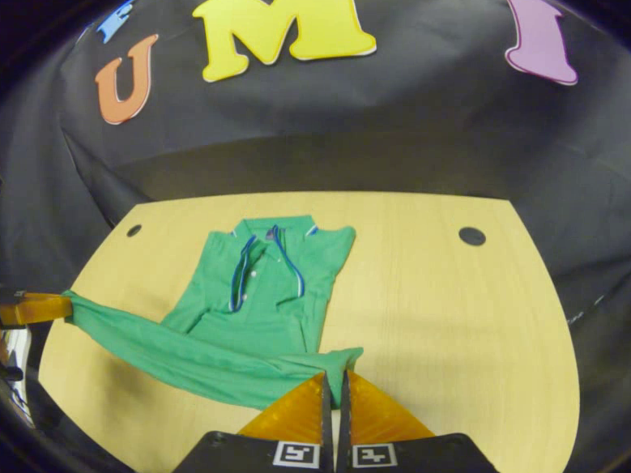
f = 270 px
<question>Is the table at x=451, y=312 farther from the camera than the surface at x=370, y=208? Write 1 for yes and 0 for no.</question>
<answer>0</answer>
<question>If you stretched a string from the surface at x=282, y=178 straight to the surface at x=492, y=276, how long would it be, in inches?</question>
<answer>~19.1 inches</answer>
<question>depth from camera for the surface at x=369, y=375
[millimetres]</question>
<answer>~265 millimetres</answer>
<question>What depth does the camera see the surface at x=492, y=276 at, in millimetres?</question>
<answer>~348 millimetres</answer>
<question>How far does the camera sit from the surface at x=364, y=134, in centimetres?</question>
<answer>~44.1 centimetres</answer>
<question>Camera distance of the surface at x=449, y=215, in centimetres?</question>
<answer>~48.4 centimetres</answer>
